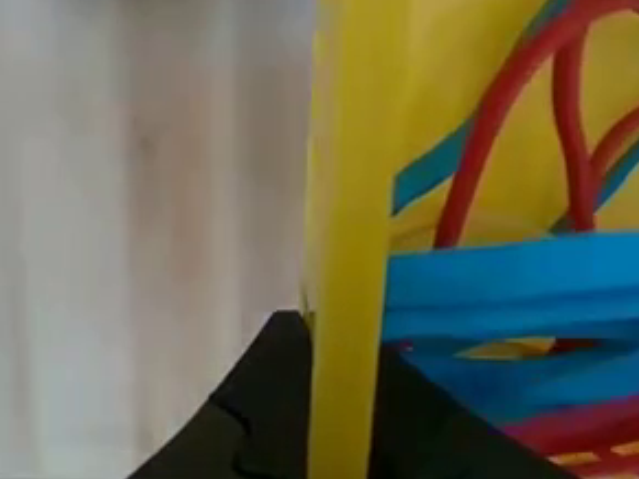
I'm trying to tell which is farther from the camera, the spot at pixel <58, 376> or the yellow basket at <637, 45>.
The spot at pixel <58, 376>.

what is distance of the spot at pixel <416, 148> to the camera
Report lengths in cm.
15.5 cm.

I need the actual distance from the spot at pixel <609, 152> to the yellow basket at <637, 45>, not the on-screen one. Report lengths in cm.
2.4 cm.

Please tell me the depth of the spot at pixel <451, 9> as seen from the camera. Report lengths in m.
0.153 m.

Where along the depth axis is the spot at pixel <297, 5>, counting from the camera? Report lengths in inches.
11.1 in.

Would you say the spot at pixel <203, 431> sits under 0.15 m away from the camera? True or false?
True.

